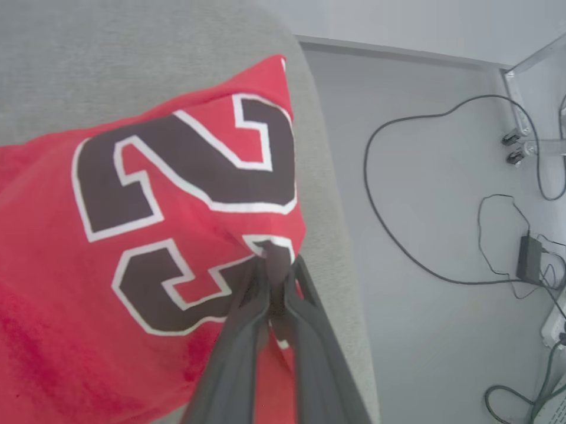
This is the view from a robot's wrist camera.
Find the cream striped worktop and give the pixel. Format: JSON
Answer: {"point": null}
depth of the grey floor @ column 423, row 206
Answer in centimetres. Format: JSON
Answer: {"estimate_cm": 77.3}
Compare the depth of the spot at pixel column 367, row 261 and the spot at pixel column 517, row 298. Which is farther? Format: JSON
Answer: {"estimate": "spot at pixel column 517, row 298"}
